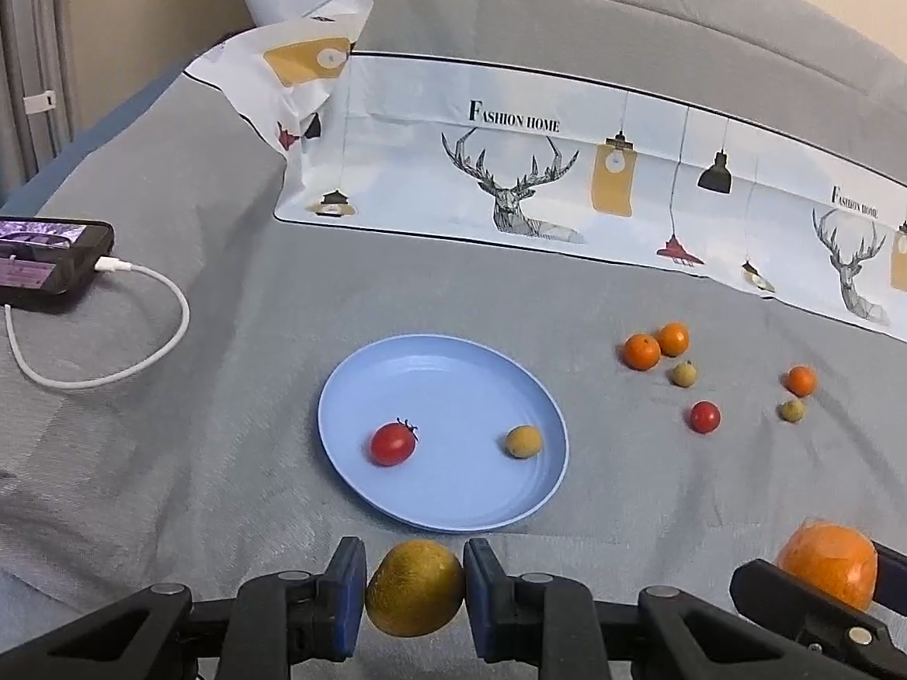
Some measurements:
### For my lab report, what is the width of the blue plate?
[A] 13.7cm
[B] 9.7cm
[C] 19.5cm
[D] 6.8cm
[C]

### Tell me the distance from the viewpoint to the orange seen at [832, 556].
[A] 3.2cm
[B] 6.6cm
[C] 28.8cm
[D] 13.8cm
[D]

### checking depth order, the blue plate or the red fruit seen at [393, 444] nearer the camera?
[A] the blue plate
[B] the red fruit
[B]

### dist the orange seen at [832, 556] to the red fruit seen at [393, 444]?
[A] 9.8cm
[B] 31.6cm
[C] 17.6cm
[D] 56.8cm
[B]

